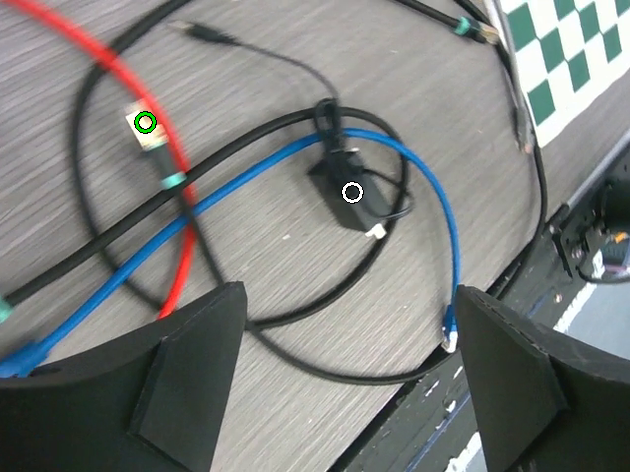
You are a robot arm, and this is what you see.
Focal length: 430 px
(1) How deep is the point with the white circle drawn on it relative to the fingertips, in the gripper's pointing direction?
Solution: Still 10.9 cm.
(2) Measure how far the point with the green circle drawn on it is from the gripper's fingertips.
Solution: That's about 13.4 cm.
